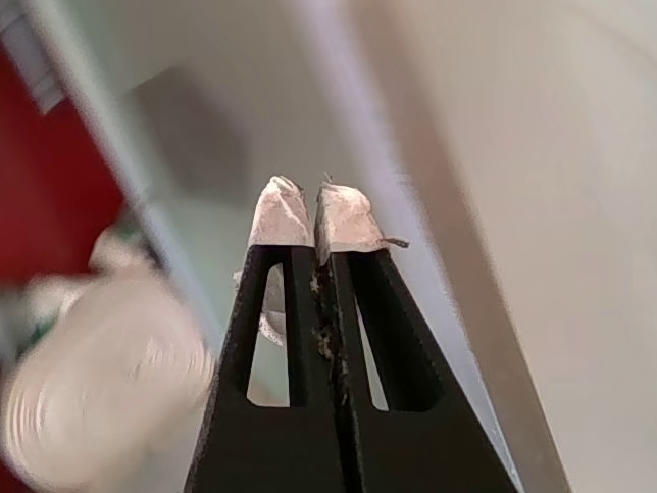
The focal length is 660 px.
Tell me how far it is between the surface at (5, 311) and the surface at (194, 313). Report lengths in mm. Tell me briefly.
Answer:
The 3D distance between the surface at (5, 311) and the surface at (194, 313) comes to 215 millimetres.
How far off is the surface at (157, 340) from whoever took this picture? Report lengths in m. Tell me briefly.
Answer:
Along the camera's viewing axis, the surface at (157, 340) is 0.770 metres out.
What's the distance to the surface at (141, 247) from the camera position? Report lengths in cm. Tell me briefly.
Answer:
The range from the camera to the surface at (141, 247) is 78.7 centimetres.
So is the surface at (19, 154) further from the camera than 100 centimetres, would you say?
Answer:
No
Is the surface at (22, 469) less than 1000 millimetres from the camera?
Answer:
Yes
